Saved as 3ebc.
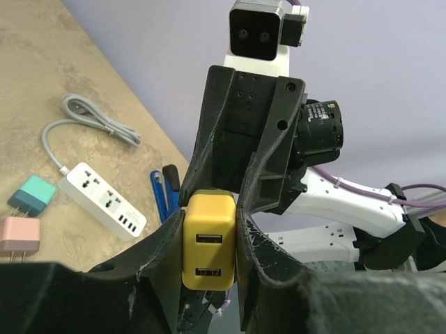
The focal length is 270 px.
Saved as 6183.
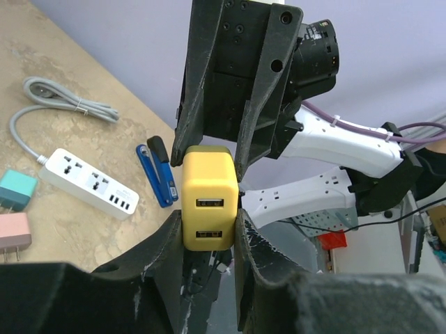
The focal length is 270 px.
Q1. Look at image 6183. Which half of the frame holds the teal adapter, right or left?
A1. Left.

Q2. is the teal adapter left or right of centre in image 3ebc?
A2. Left.

